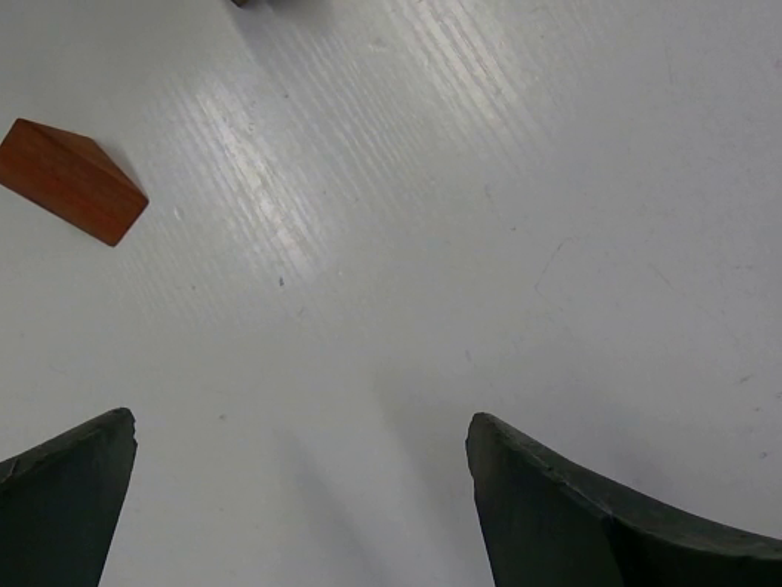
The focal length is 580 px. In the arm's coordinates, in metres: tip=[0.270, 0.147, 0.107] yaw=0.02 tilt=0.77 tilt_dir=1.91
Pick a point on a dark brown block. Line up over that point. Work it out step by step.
Dark brown block: pixel (52, 166)
Going straight down, the gripper lands at: (376, 365)
Gap right in the image ≈ -0.129 m
Gap up in the image ≈ 0.081 m
Image right, in the arm's axes = (cos(yaw), sin(yaw)) = (cos(0.02), sin(0.02)) = (1.000, 0.020)
Image up, in the arm's axes = (-sin(yaw), cos(yaw)) = (-0.020, 1.000)
Move = gap right × image right + gap up × image up = -0.129 × (1.000, 0.020) + 0.081 × (-0.020, 1.000) = (-0.131, 0.078) m
Target = tip + move = (0.270, 0.147) + (-0.131, 0.078) = (0.139, 0.225) m
Distance to move = √((-0.131)² + 0.078²) = 0.152 m
Lined up before moving (within 0.02 m)? 0.152 ≥ 0.02, so no
